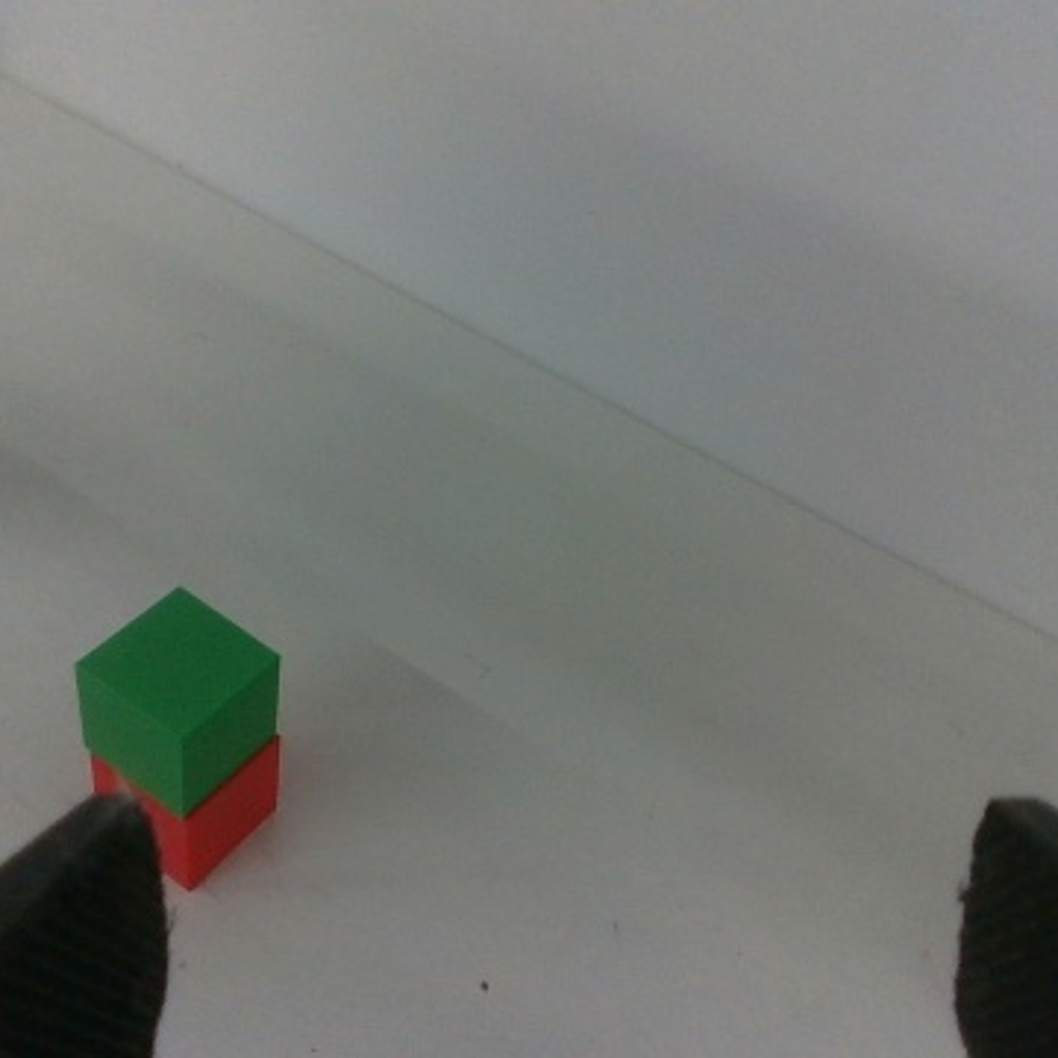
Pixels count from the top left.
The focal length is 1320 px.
I'd like to know the width of the green cube at (177, 686). Measure in cm. Roughly is fine. Return JSON. -> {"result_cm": 7}
How far away from the viewer does the green cube at (177, 686) sit, in cm? Roughly is fine. Return JSON. -> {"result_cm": 46}
